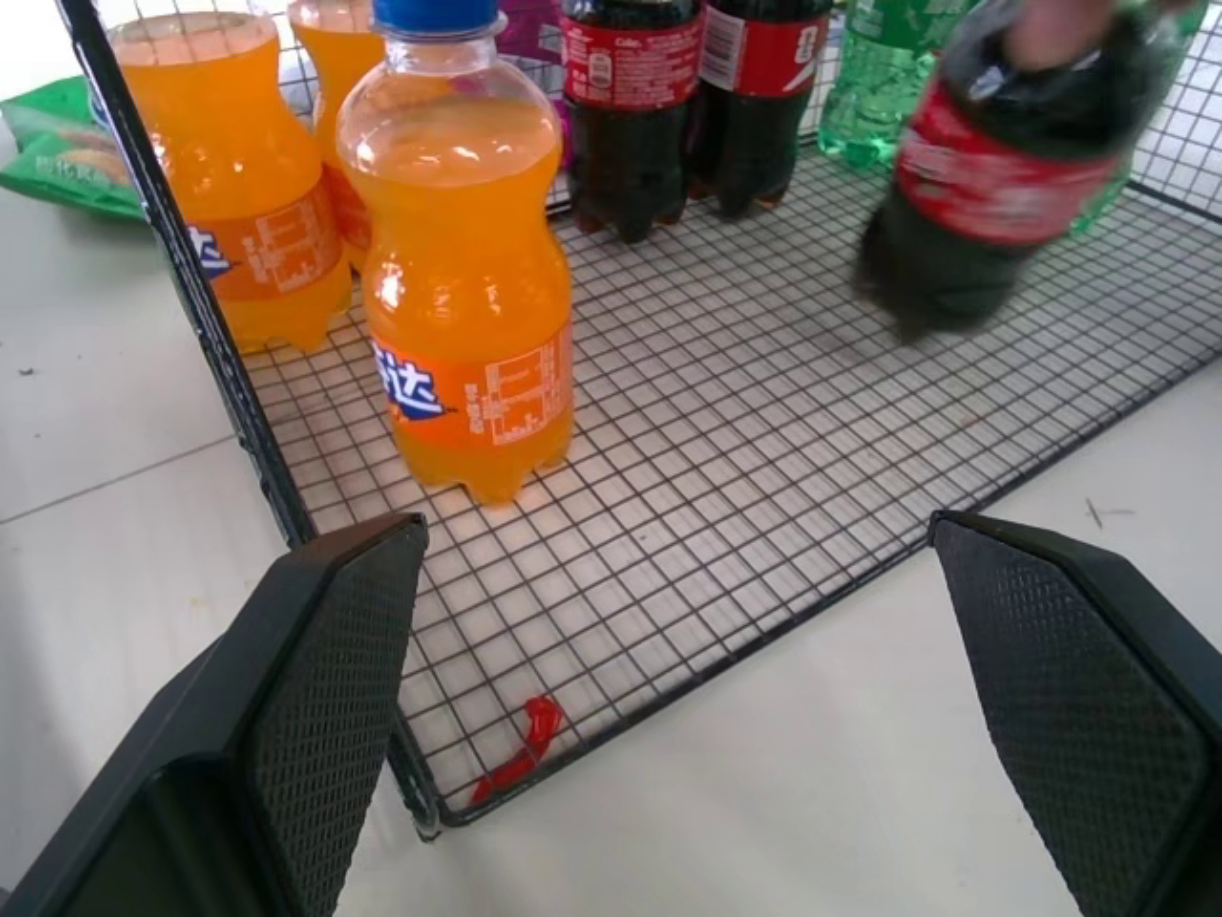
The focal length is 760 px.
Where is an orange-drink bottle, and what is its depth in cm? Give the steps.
Position in the image: (461, 268)
Edge pixels: (368, 256), (560, 245)
Apparent size = √((560 - 368)² + (256 - 245)²) = 192 px
Physical size ≈ 5.3 cm
Depth = focal length × physical size / apparent size = 760 × 5.3 / 192 = 21.0 cm
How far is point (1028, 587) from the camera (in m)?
0.081
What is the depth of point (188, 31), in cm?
23.9
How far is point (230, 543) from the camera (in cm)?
25.0
